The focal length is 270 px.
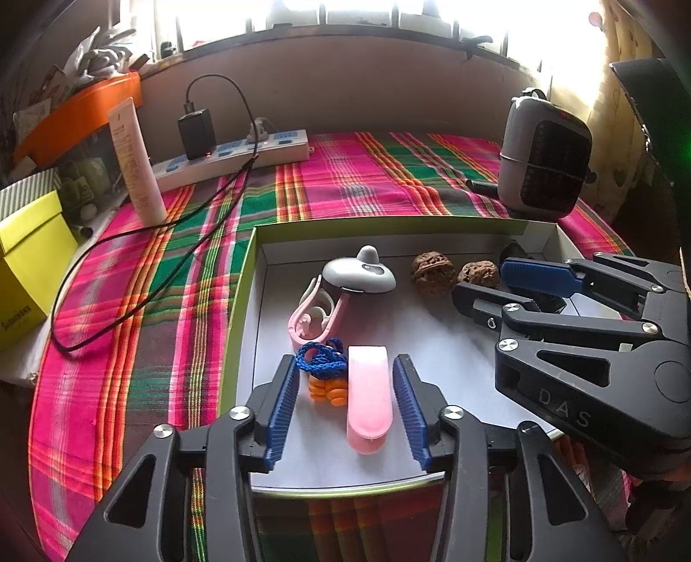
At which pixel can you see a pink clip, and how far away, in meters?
[369,399], 0.100 meters

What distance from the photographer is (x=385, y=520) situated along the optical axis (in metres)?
0.09

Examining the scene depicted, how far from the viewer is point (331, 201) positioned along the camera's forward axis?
238 millimetres

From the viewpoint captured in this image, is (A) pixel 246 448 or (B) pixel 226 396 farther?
(B) pixel 226 396

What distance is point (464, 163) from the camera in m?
0.33

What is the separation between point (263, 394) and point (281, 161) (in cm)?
30.3

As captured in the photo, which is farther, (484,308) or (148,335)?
(148,335)

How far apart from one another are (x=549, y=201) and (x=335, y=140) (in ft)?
1.04

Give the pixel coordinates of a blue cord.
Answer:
[319, 356]

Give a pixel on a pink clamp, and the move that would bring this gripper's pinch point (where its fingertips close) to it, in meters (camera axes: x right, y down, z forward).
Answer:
[312, 322], offset (-0.017, -0.020, 0.007)

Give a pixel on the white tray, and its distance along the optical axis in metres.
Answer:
[454,359], 0.137 metres

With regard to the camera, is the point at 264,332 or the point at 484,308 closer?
the point at 484,308

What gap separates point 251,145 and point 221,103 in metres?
0.20

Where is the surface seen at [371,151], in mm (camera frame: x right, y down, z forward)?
(37, -202, 337)

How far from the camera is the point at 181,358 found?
137 millimetres

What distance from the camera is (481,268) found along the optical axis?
0.14 m

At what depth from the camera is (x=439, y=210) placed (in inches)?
9.24

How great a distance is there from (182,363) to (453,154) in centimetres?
42.8

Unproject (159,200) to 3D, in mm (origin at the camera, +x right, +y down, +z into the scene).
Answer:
(-200, -100, 222)

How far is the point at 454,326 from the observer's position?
0.15m

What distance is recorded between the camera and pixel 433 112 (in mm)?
441
